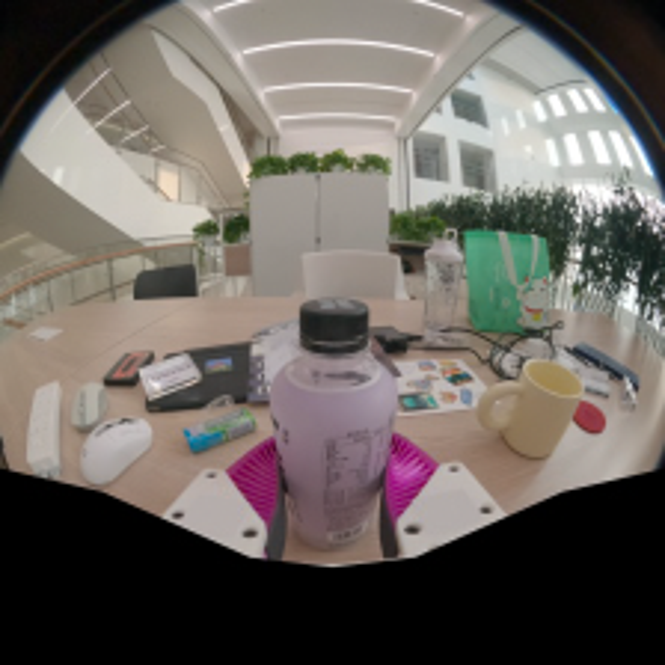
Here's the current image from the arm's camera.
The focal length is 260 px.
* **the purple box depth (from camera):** Purple box not found
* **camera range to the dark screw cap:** 0.085 meters
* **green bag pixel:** [506, 277]
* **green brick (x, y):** Not in view
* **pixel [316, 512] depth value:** 0.102 meters
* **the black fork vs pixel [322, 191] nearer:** Can't see any black fork
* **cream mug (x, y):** [538, 405]
